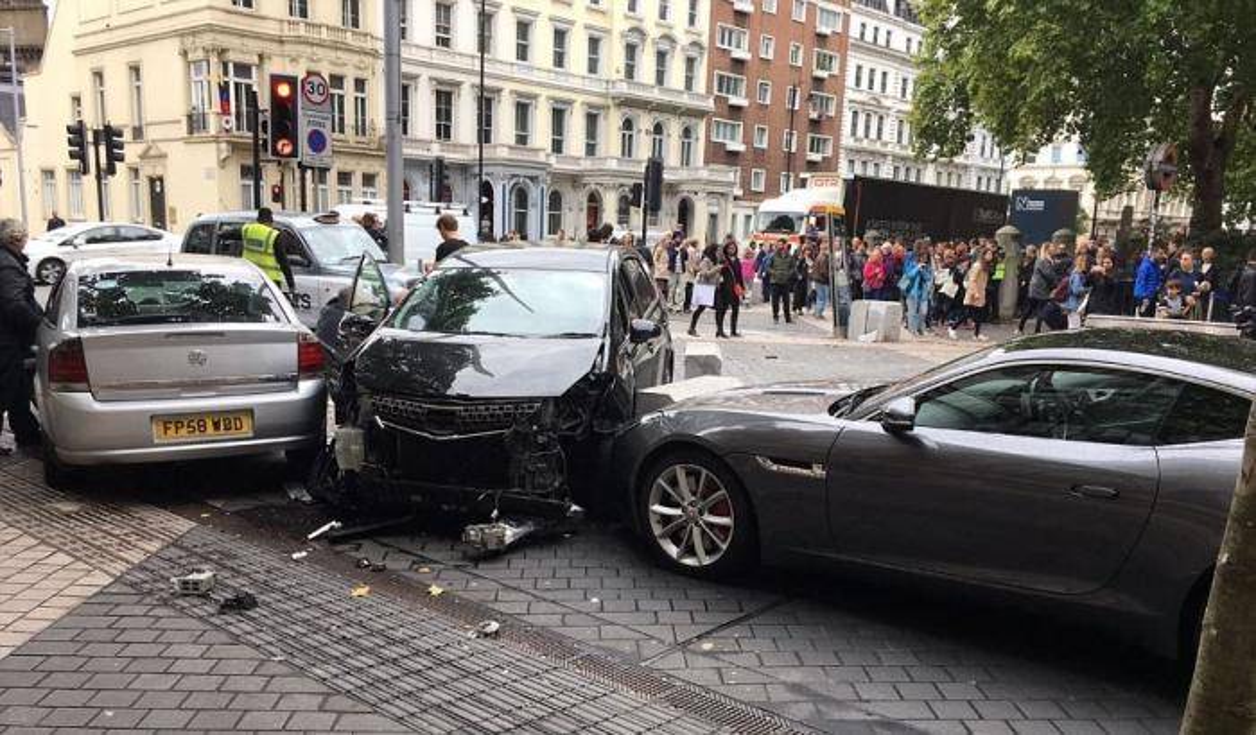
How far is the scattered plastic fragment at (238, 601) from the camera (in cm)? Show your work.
Edge pixels: (217, 606), (258, 599)
Actual size ≈ 20.3 cm
Size in pixels = √((258 - 217)² + (606 - 599)²) = 42 px
Focal length ≈ 930 px
Distance from the camera = focal length · actual size / size in pixels = 930 · 20.3 / 42 = 449.5 cm
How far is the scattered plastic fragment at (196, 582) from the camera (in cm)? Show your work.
Edge pixels: (170, 582), (217, 578)
Actual size ≈ 24.0 cm
Size in pixels = √((217 - 170)² + (582 - 578)²) = 47 px
Distance from the camera = focal length · actual size / size in pixels = 930 · 24.0 / 47 = 474.9 cm
